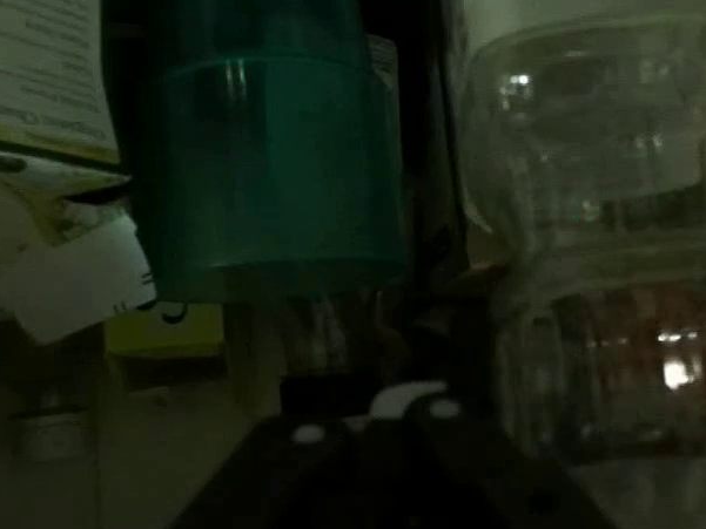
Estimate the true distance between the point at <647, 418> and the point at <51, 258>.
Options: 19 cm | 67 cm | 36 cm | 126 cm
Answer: 19 cm
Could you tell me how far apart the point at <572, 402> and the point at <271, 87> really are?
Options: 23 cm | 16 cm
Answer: 16 cm
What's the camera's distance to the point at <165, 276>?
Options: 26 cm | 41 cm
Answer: 26 cm
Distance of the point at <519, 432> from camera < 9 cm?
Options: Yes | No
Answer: No
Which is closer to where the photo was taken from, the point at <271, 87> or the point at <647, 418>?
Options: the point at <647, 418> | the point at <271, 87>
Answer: the point at <647, 418>
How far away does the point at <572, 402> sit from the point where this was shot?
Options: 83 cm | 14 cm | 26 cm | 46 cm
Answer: 14 cm
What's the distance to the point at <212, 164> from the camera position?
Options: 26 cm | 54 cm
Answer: 26 cm
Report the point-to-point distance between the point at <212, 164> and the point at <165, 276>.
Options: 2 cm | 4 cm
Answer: 4 cm
